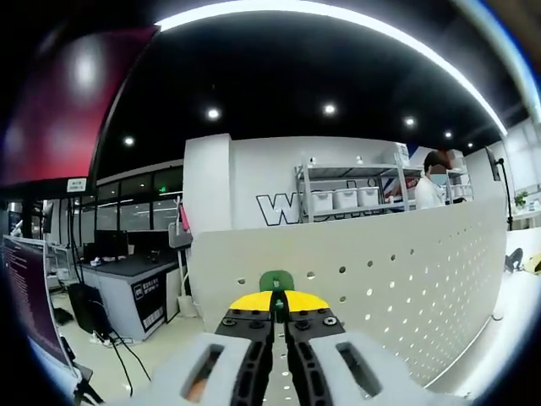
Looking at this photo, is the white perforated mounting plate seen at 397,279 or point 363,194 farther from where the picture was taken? point 363,194
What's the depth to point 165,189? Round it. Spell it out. three hundred three centimetres
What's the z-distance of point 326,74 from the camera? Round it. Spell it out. one hundred eighty-one centimetres
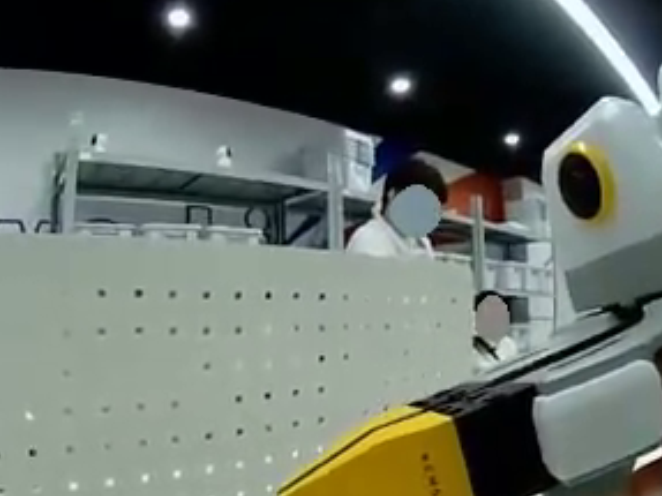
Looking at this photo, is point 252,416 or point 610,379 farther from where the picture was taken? point 252,416
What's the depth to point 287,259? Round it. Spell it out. thirty-nine centimetres
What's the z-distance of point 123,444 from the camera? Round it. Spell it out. twenty-eight centimetres
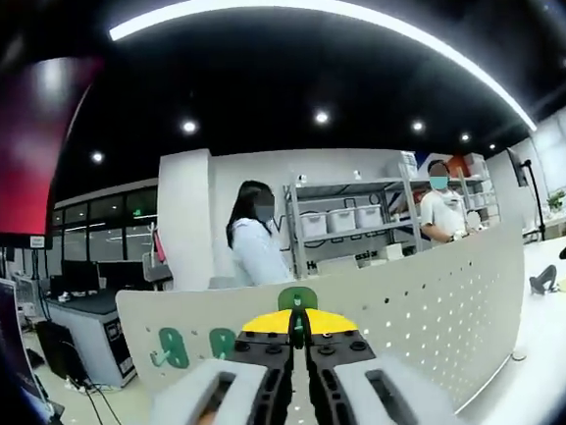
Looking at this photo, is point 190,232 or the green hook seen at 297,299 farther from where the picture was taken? point 190,232
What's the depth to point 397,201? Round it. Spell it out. two hundred ninety-four centimetres
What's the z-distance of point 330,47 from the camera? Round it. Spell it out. one hundred sixty-six centimetres
